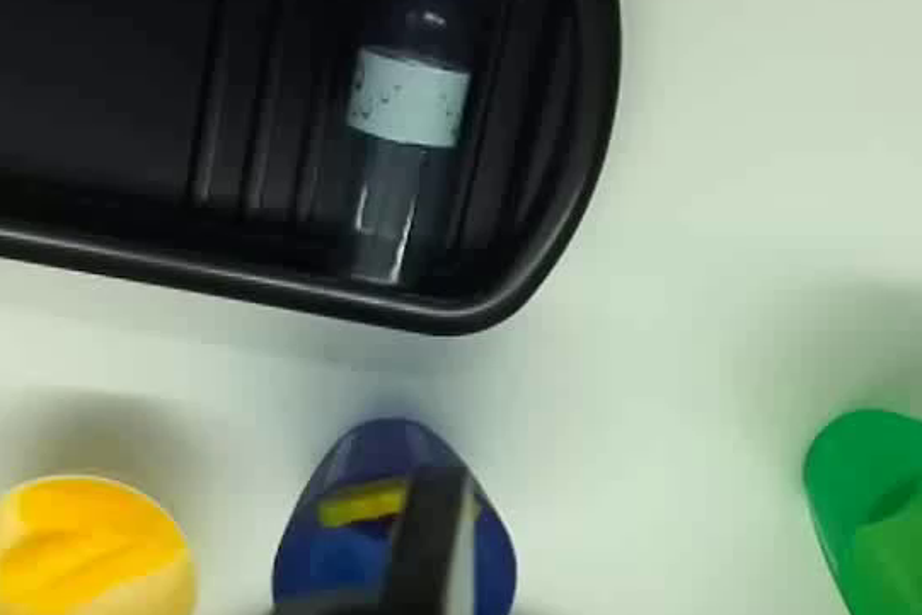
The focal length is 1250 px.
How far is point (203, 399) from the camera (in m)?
0.451
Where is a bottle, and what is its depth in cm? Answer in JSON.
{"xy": [414, 57], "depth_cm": 39.0}
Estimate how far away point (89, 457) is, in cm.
45.2
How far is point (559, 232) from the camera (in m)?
0.418
